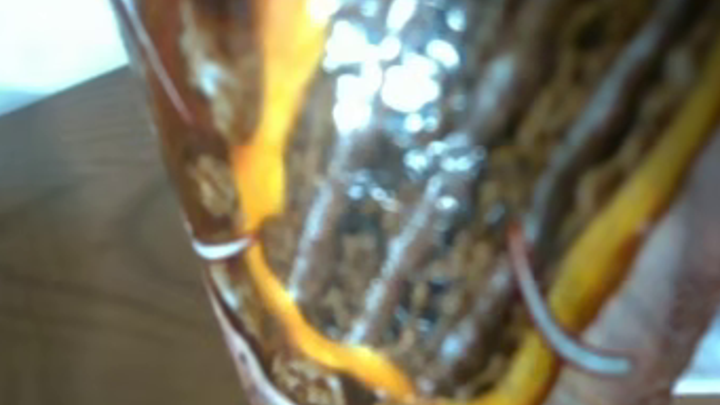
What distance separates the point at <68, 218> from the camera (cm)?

42.8 centimeters

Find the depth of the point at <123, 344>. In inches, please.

14.5 inches

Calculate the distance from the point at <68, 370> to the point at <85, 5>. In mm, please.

205 millimeters

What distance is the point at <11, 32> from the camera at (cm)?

37.0 centimeters

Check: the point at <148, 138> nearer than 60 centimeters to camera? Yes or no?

yes

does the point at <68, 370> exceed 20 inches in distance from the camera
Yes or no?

no

